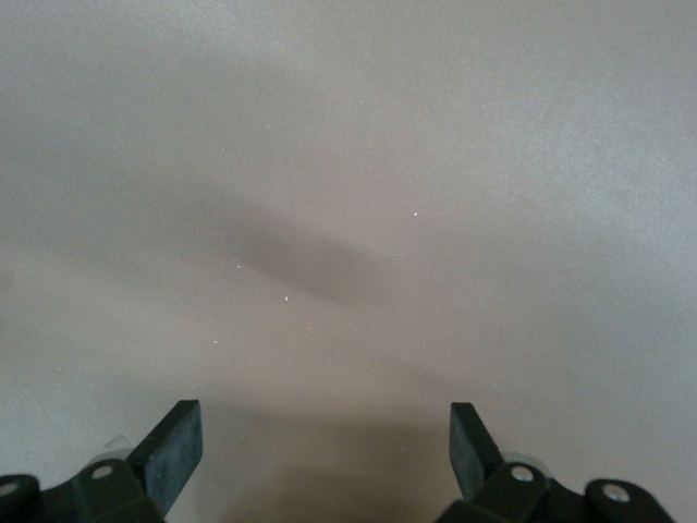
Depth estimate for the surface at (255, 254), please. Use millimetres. Its depth is about 258 mm.
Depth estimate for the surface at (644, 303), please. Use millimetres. Its depth is about 250 mm.
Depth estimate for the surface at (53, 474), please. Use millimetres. Its depth is about 327 mm.
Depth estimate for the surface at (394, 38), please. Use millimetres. Its depth is about 216 mm.
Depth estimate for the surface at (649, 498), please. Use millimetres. Its depth is about 95 mm.
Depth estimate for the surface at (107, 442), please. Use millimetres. Its depth is about 314 mm.
